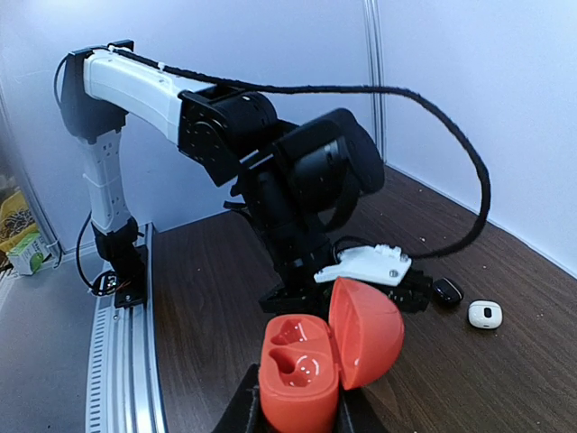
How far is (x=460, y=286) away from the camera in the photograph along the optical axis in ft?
1.481

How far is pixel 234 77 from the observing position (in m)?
0.696

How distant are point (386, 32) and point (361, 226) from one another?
563 millimetres

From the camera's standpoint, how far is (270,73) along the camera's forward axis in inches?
28.55

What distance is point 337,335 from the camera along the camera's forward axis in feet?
0.272

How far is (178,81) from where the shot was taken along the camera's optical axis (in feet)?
0.827

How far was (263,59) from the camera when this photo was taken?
0.702 meters

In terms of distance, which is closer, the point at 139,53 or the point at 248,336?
the point at 248,336

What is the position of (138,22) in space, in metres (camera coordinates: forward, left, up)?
(0.544, 0.354, 0.442)

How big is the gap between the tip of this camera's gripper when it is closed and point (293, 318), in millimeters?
22

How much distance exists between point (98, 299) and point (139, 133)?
1.314ft

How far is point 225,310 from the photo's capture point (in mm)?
482

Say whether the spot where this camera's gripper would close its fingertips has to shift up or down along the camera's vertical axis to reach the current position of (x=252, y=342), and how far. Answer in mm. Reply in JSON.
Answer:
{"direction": "down", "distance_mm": 133}

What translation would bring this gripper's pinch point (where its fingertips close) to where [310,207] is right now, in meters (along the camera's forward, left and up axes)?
(0.145, -0.012, 0.060)

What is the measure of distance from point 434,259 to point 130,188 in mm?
722

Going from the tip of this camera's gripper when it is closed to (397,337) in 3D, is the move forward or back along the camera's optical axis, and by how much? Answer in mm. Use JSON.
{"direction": "back", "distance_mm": 17}

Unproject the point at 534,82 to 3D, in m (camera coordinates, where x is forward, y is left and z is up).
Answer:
(0.408, -0.449, 0.245)

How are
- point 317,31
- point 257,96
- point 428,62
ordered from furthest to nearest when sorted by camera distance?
point 317,31 → point 428,62 → point 257,96

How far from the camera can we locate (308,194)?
230 mm

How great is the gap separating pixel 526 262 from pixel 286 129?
516mm

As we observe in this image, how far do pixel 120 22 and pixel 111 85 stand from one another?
1.425 feet

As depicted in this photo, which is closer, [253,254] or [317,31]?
[253,254]

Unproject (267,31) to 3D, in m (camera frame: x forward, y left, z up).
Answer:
(0.671, 0.064, 0.459)

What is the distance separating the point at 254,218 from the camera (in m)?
0.270

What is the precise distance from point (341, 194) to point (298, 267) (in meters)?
0.081

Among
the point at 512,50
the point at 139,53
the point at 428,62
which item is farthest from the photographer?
the point at 428,62

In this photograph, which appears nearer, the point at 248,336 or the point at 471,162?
the point at 248,336
